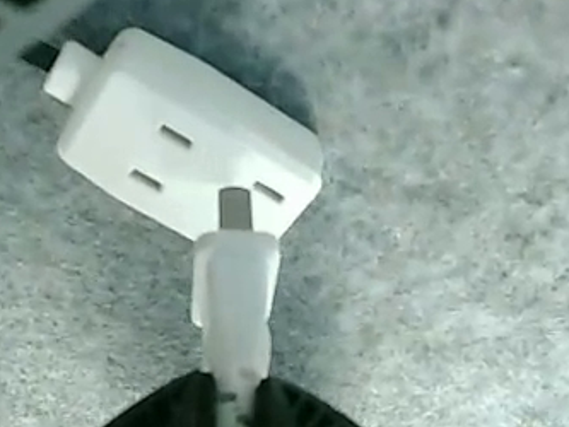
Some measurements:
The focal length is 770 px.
Distance of the white socket at [187, 144] from the lens (centimeters)? A rough figure will do.
Approximately 16 cm.
Depth-wise, how much farther is the surface at [99, 275] than the surface at [135, 106] (centimeters)? A rough figure will do.
Approximately 4 cm.
Depth of the surface at [105, 198] from the viewer (centimeters)? A rough figure will do.
Approximately 18 cm.
Where along the depth axis is the surface at [491, 321], counting from the camera (centimeters)? A rough figure will do.
Approximately 20 cm.
closer one? the surface at [5, 410] / the surface at [426, 31]
The surface at [426, 31].
From this vantage point, how far off is the surface at [142, 70] (centimeters)? A rough figure will do.
Approximately 15 cm.
